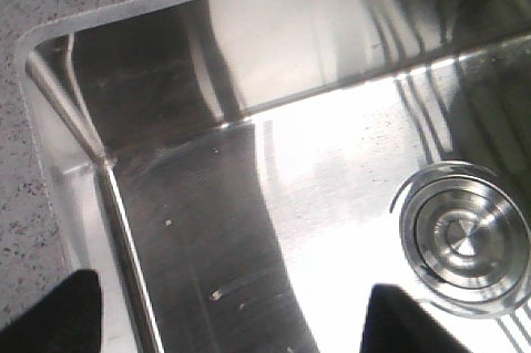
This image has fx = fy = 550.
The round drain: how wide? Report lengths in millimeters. 108
